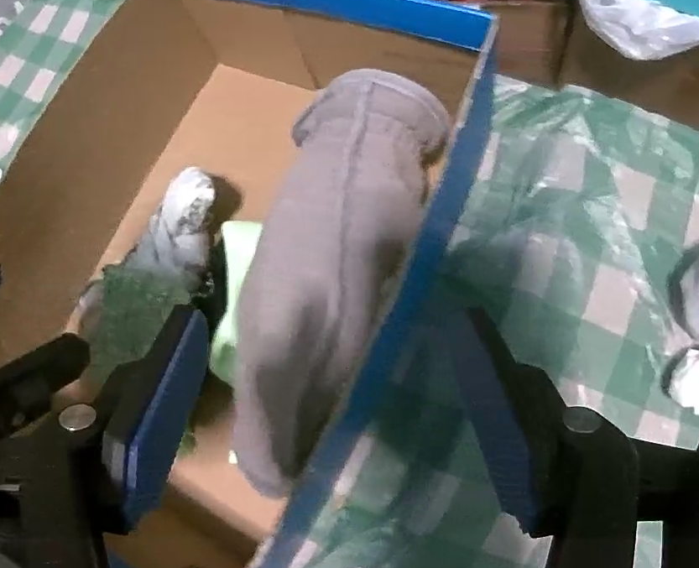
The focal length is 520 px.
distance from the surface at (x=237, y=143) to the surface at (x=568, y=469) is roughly 32.2 cm
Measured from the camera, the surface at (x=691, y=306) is 23.8 cm away.
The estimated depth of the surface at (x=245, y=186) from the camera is 33.7 cm.
